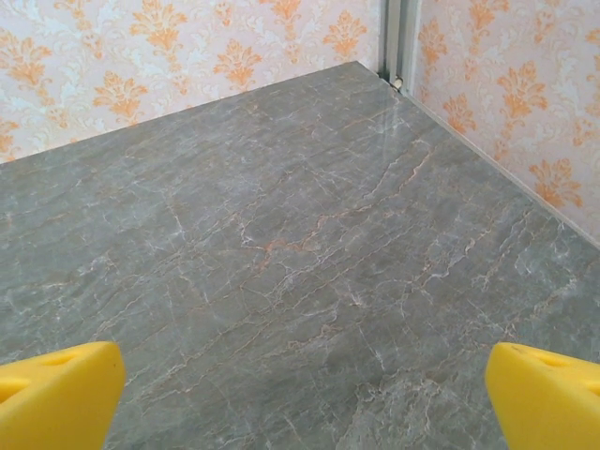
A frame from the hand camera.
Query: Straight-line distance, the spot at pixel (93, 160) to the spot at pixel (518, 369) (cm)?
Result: 43.4
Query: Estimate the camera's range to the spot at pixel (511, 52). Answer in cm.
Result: 33.1
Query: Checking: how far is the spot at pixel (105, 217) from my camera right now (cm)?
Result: 33.0
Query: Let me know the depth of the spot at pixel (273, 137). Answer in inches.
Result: 15.3
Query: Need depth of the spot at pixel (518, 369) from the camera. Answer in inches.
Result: 3.2
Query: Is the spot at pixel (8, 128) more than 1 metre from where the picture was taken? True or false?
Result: false
